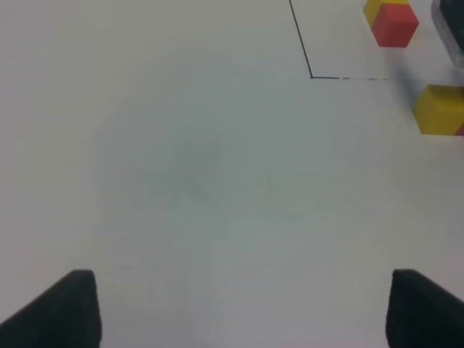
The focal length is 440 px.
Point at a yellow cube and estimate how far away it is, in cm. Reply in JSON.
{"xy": [439, 108], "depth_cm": 47.8}
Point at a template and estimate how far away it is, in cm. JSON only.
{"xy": [339, 43], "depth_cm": 58.8}
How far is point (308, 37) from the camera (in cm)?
58.8
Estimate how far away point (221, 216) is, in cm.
40.5
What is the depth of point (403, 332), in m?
0.113
